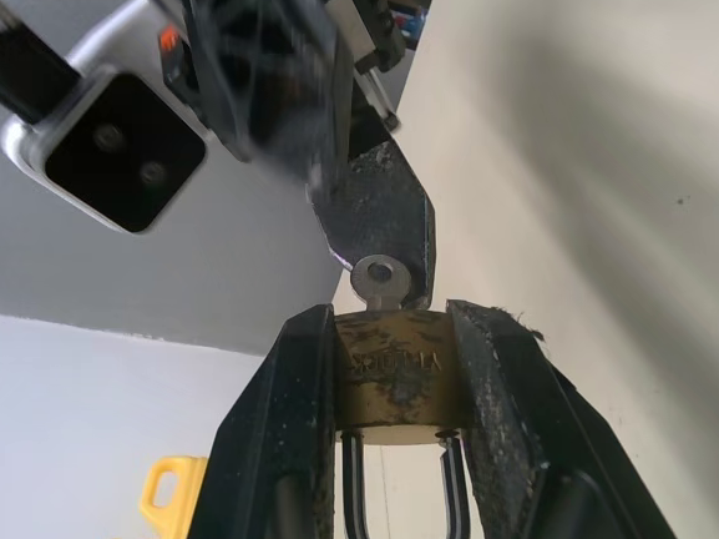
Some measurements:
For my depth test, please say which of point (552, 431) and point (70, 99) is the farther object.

point (70, 99)

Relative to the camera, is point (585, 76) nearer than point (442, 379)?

no

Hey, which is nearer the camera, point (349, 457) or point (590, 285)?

point (349, 457)

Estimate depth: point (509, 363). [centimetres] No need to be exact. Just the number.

7

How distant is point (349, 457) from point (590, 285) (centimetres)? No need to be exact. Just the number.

16

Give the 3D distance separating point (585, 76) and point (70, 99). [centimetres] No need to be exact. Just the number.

21

